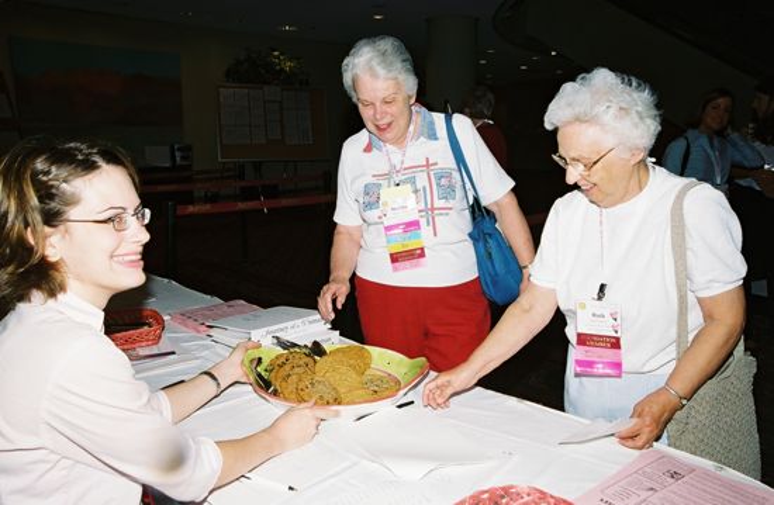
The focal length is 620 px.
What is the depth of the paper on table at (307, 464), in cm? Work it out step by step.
Edge pixels: (247, 477), (355, 459)
True size across the line of sight ≈ 20.3 cm
Apparent size = √((355 - 247)² + (477 - 459)²) = 109 px
Depth = focal length · true size / apparent size = 620 · 20.3 / 109 = 115.5 cm
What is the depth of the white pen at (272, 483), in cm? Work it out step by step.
Edge pixels: (243, 476), (297, 490)
True size across the line of sight ≈ 9.9 cm
Apparent size = √((297 - 243)² + (490 - 476)²) = 56 px
Depth = focal length · true size / apparent size = 620 · 9.9 / 56 = 109.6 cm
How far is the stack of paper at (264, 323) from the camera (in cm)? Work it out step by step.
Edge pixels: (208, 330), (330, 325)
True size across the line of sight ≈ 36.3 cm
Apparent size = √((330 - 208)² + (330 - 325)²) = 122 px
Depth = focal length · true size / apparent size = 620 · 36.3 / 122 = 184.5 cm
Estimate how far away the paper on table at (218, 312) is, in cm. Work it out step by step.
Edge pixels: (176, 324), (260, 308)
True size across the line of sight ≈ 29.0 cm
Apparent size = √((260 - 176)² + (324 - 308)²) = 86 px
Depth = focal length · true size / apparent size = 620 · 29.0 / 86 = 209.1 cm
